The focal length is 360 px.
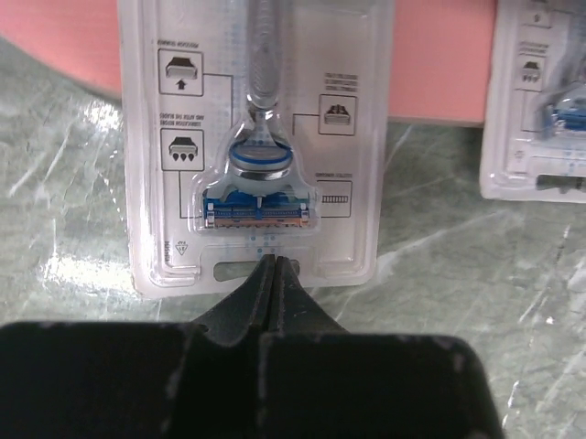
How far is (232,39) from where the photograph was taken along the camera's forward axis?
0.427 feet

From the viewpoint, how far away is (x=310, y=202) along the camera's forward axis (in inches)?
5.65

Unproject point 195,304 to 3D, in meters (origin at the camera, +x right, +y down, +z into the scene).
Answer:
(-0.047, 0.040, 0.174)

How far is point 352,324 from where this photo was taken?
193 mm

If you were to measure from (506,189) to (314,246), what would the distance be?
0.321 ft

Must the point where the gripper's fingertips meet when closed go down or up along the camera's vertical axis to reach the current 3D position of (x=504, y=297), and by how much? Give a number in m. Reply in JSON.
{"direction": "down", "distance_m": 0.028}

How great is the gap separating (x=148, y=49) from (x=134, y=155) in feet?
0.125

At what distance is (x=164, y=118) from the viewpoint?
0.130 meters

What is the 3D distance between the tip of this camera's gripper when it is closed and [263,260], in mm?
16

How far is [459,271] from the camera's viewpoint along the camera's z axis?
0.204m

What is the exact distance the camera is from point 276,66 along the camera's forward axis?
125mm

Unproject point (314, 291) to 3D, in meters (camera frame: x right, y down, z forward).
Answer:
(0.012, 0.036, 0.187)

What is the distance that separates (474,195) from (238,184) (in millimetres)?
140

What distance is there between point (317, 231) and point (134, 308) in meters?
0.095

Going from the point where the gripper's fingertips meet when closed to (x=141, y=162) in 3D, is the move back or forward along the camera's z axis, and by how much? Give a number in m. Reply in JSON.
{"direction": "back", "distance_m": 0.018}

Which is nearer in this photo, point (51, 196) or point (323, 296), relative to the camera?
point (51, 196)

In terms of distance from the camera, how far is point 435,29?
0.504ft

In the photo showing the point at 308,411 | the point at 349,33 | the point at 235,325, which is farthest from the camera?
the point at 349,33

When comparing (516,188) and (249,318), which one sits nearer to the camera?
(249,318)

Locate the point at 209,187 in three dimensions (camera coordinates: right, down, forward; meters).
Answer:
(-0.031, -0.013, 0.135)

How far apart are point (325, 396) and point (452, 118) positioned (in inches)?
6.34

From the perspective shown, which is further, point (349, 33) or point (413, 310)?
point (413, 310)

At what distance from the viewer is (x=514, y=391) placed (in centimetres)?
22.2

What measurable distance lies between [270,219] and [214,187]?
0.025m

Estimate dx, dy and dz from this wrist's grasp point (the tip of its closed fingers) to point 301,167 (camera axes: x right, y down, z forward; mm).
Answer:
(10, -39, -7)

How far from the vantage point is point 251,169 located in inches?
5.15

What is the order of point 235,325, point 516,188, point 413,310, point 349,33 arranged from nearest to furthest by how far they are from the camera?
point 235,325
point 349,33
point 516,188
point 413,310
